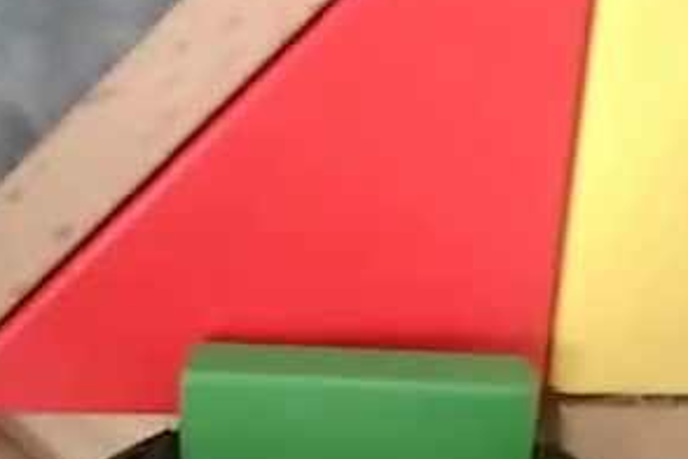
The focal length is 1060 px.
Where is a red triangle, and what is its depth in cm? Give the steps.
Pixel: (370, 200)
Edge pixels: (267, 71), (544, 357)
Size in pixels = √((544 − 267)² + (357 − 71)²) = 398 px
Physical size ≈ 4.6 cm
Depth = focal length × physical size / size in pixels = 1060 × 4.6 / 398 = 12.3 cm
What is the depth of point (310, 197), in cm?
11.8
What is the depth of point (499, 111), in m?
0.115
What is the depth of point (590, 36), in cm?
11.3
